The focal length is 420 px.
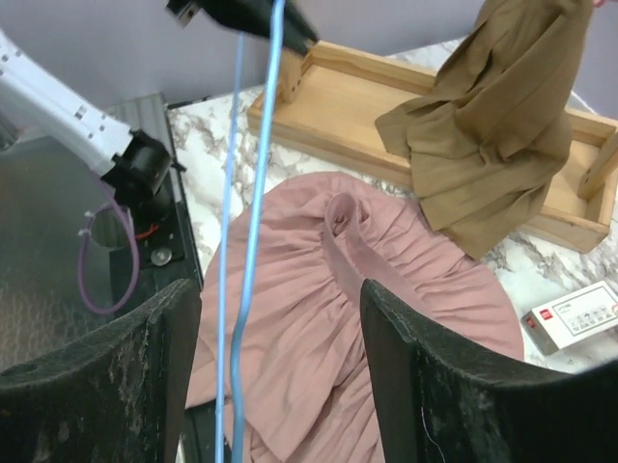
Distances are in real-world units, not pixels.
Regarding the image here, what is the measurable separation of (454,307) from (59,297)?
0.551 metres

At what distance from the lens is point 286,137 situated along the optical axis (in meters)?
0.719

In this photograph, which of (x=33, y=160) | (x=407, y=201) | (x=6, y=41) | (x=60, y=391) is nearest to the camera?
(x=60, y=391)

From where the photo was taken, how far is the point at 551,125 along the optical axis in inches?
19.24

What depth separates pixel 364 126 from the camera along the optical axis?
75.0 cm

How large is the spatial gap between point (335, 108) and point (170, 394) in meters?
0.725

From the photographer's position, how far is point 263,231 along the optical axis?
1.871ft

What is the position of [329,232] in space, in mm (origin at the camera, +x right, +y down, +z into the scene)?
(26, 2, 537)

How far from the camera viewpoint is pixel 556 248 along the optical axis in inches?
24.24

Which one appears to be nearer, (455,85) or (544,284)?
(544,284)

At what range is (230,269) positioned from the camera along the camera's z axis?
0.581 metres

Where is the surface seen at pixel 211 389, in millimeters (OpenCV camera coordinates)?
(-117, 190, 497)

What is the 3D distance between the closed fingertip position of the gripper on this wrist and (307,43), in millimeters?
182

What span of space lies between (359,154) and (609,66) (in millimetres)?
461

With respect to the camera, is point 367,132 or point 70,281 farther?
point 367,132

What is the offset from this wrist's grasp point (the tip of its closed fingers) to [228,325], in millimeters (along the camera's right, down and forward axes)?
(-90, 98, 371)

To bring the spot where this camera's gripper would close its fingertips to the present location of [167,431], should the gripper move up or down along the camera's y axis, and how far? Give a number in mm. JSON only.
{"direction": "down", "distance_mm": 33}

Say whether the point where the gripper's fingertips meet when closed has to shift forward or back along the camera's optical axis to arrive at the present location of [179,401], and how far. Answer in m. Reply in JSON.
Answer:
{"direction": "back", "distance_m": 0.029}

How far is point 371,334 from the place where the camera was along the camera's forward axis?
0.128 m

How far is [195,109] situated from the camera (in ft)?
2.617

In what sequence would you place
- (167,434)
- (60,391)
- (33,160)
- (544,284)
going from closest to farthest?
(60,391) → (167,434) → (544,284) → (33,160)

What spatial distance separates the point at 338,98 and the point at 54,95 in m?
0.481

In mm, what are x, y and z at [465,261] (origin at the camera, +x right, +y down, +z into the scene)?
(224, 43, 604)

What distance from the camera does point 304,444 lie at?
45.1 centimetres

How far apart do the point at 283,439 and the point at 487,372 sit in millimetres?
442

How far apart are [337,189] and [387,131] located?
0.188 meters
